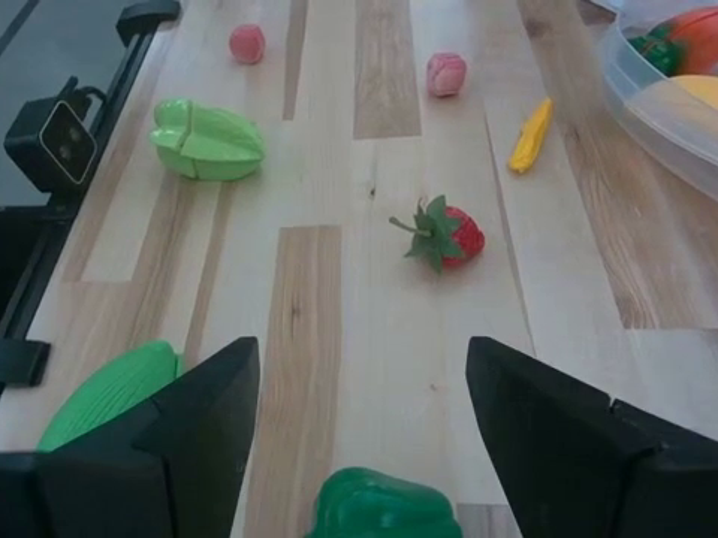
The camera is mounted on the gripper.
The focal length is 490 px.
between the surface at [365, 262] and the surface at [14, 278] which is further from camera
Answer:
the surface at [14, 278]
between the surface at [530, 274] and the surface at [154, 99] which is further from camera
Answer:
the surface at [154, 99]
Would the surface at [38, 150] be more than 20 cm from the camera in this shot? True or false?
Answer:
true
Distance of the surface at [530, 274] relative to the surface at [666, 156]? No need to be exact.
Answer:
11 cm
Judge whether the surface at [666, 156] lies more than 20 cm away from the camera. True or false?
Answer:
true
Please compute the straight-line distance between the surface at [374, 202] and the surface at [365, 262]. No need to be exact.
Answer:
4 cm
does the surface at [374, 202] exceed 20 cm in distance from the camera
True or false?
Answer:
true
